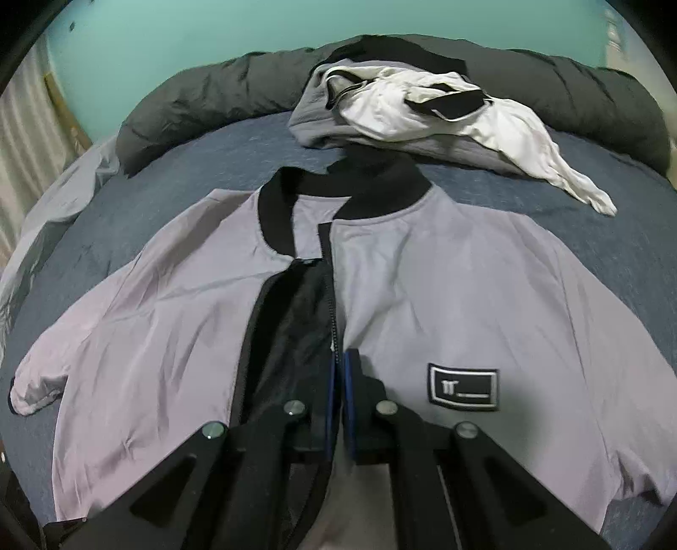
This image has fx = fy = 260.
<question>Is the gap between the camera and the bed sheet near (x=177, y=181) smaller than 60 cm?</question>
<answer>Yes</answer>
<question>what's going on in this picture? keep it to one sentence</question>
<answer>a pale lilac-grey zip-up jacket is spread out on a blue bed in front of a black gripper, with some bunched-up clothes and a rolled dark grey cover behind it.</answer>
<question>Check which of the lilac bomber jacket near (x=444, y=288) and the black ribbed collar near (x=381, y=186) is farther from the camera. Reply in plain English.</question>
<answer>the black ribbed collar</answer>
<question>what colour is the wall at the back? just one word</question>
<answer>turquoise</answer>
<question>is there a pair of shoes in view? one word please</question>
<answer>no</answer>
